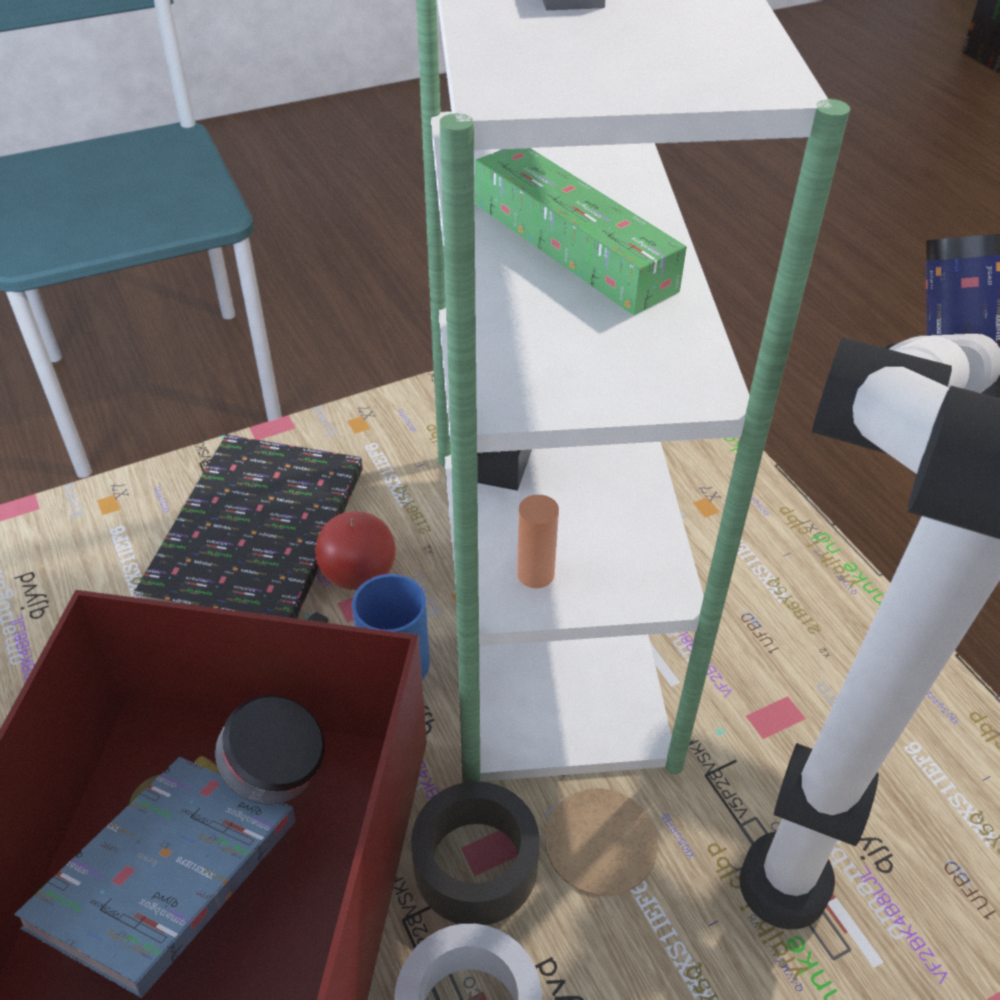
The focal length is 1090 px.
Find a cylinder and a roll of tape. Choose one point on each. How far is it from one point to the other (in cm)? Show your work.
Cylinder: pixel (537, 540), depth ≈ 83.0 cm
Roll of tape: pixel (471, 811), depth ≈ 95.7 cm
Offset across the image ≈ 24.8 cm
Depth offset = 95.7 - 83.0 = 12.7 cm
Straight-line distance = √(offset across the image² + depth offset²) = √(24.8² + 12.7²) = 27.9 cm
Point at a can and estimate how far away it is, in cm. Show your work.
Location: (270, 749)
Opposite edges: (246, 798), (294, 701)
Size in the image = √((294 - 246)² + (798 - 701)²) = 108 px
Actual size ≈ 8.7 cm
Distance from the camera = focal length × actual size / size in the image = 1090 × 8.7 / 108 = 87.8 cm
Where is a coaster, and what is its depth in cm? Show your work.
Location: (601, 842)
Opposite edges: (545, 842), (657, 842)
Size in the image = 657 - 545 = 112 px
Actual size ≈ 9.8 cm
Distance from the camera = focal length × actual size / size in the image = 1090 × 9.8 / 112 = 95.4 cm
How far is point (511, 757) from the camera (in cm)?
100.3
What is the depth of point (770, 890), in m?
0.899
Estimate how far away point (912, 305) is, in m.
2.509
